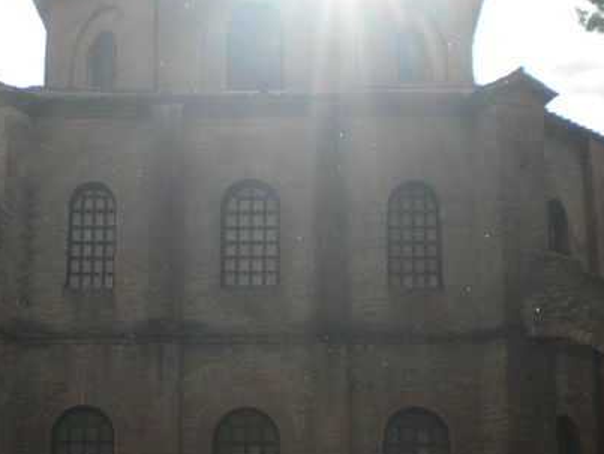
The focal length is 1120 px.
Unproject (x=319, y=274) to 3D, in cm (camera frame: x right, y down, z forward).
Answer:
(34, 94, 2195)

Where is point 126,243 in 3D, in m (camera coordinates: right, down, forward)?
(-3.51, 0.32, 22.27)

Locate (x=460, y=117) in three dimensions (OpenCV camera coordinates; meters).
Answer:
(3.15, -2.17, 23.05)

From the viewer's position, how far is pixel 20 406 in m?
21.3

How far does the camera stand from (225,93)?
23044 millimetres

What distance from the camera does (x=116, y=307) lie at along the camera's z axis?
2190cm

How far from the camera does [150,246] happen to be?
72.4 feet

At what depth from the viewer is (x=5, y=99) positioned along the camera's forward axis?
22.4 m

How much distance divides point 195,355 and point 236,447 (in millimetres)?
1928

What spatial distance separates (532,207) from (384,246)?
9.61ft

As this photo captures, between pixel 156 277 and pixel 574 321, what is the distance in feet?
25.8

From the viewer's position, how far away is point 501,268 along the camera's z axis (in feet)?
71.2

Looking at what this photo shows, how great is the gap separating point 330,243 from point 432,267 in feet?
6.90

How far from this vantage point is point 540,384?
2148 cm

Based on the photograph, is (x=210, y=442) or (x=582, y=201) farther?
(x=582, y=201)

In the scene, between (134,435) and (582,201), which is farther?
(582,201)

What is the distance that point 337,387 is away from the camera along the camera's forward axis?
21.3m

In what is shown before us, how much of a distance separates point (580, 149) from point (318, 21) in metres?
6.35

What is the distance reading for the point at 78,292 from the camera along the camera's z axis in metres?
22.0

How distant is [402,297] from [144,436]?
5680mm
